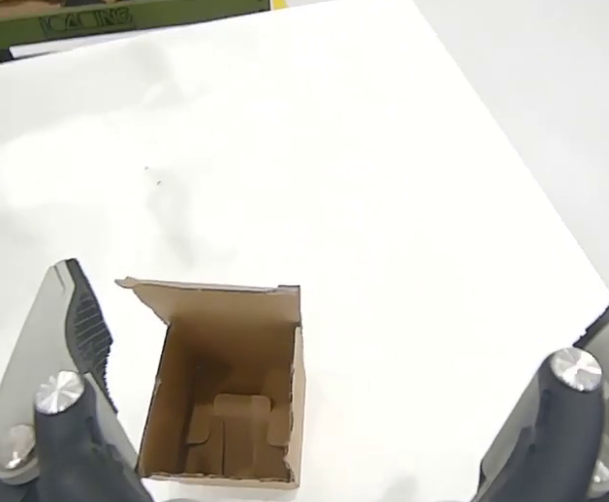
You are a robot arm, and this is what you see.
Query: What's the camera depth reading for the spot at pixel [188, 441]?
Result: roughly 0.324 m
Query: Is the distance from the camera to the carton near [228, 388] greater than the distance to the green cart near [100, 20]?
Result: no
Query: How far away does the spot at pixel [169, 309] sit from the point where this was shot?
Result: roughly 0.255 m
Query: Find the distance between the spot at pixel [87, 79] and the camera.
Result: roughly 0.504 m
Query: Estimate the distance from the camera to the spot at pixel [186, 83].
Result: roughly 0.493 m
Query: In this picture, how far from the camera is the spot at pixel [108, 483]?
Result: roughly 0.071 m
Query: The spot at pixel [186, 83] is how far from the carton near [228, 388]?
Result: roughly 0.324 m
